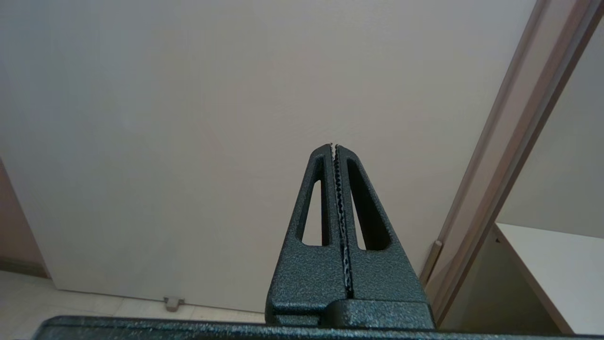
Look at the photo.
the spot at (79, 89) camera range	0.536 meters
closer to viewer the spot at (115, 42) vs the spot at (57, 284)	The spot at (115, 42)
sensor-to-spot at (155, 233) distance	0.680 meters
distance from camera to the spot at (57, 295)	0.803 meters
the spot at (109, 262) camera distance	0.743 meters
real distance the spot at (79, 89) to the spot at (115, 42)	0.121 meters
